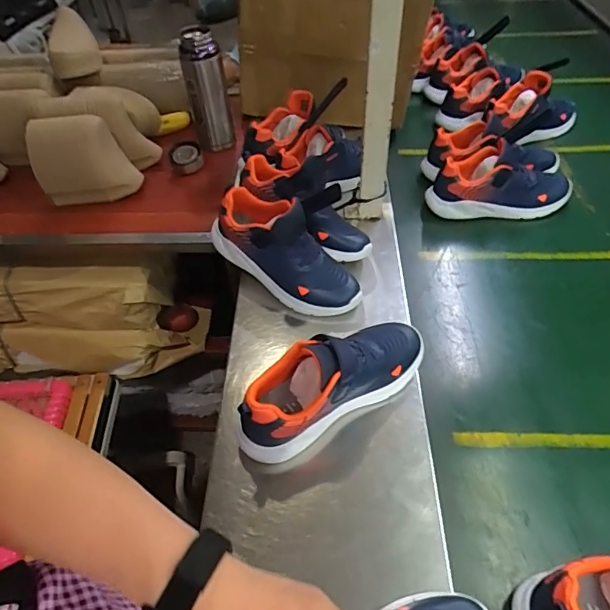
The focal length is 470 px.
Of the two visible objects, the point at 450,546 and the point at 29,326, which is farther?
the point at 29,326

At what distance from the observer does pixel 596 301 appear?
758 millimetres

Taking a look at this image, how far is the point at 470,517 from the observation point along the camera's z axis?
0.541m

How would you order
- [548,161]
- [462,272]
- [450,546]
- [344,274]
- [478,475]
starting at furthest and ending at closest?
[548,161]
[462,272]
[344,274]
[478,475]
[450,546]

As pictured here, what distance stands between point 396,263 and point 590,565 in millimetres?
472

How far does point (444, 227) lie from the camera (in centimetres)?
91.7

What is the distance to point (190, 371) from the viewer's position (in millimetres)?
1248

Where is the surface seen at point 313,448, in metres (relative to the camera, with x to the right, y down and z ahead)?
(0.010, 0.178, 0.582)

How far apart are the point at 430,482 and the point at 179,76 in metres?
0.958

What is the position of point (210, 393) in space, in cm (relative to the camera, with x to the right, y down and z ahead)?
(-25.5, 24.0, 126.3)

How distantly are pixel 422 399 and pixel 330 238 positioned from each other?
0.938 feet

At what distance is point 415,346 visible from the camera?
2.054 ft

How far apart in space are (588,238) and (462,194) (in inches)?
10.13

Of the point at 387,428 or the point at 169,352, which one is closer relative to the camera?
the point at 387,428

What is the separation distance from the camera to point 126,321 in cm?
92.6

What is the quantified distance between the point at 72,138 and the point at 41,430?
0.655 meters

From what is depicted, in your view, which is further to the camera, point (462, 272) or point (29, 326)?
point (29, 326)

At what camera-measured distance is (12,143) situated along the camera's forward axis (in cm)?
94.5

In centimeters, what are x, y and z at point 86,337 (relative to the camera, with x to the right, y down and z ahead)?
(-44.4, 6.6, 95.2)

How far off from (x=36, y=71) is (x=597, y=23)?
64.90 inches

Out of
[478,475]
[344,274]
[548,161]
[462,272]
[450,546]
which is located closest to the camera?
[450,546]

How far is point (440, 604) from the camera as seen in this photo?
0.425 metres

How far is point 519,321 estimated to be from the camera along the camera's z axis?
743 mm
